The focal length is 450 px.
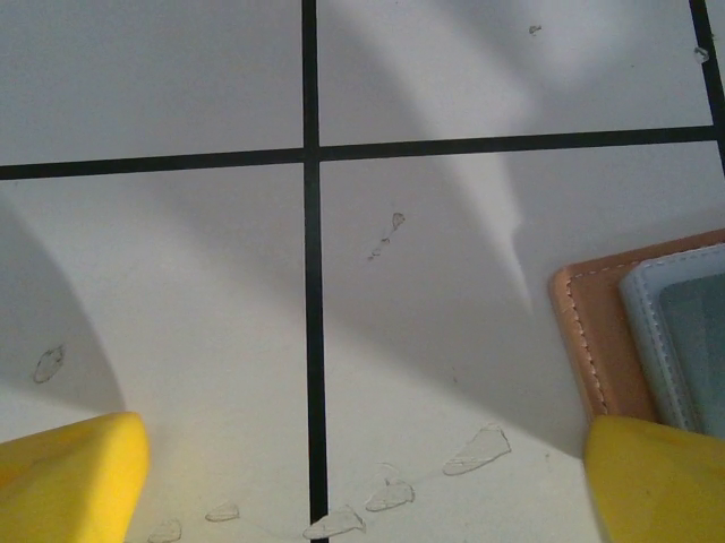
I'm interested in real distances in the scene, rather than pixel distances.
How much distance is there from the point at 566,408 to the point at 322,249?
0.065 m

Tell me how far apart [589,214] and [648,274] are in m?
0.019

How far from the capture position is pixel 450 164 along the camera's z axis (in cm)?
10.8

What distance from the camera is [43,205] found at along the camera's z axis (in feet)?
0.364

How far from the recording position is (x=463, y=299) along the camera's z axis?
10.2cm

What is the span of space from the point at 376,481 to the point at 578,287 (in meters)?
0.061

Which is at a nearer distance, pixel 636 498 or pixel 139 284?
pixel 636 498

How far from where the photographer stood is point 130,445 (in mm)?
88

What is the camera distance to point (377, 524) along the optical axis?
9.4 cm

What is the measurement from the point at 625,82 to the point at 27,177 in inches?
5.99

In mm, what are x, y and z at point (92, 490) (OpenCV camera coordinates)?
(-46, 37, 77)

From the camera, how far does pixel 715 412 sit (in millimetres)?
88

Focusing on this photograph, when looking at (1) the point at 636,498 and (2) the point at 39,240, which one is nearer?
(1) the point at 636,498

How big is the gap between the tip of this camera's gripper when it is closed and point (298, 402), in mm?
17

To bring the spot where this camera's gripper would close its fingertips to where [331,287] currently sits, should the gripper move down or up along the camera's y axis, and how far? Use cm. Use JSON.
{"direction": "up", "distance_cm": 3.1}

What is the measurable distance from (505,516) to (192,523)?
0.219 ft

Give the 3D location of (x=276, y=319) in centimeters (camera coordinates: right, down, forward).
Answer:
(-1.9, 1.0, 10.3)

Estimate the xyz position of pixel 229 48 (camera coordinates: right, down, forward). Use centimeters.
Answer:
(-3.4, -6.0, 11.7)

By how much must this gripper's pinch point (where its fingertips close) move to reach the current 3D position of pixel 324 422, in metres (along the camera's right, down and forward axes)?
(-0.009, -0.002, 0.004)

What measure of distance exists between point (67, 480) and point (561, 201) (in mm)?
112

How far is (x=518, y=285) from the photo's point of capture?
0.102 metres

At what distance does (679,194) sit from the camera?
4.10 inches

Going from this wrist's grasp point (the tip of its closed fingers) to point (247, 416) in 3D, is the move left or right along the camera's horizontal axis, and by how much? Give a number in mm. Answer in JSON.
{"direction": "left", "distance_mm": 26}

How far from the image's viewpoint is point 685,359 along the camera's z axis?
0.090m
